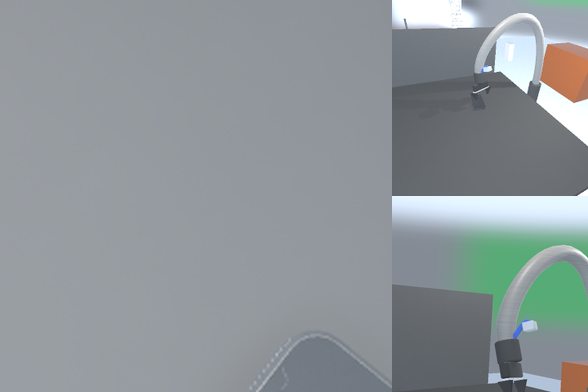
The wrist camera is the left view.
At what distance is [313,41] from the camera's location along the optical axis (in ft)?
0.81

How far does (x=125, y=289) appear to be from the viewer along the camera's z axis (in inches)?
8.57

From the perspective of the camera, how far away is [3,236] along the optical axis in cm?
22.1

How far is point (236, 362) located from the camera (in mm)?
213

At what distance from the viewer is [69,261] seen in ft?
0.72
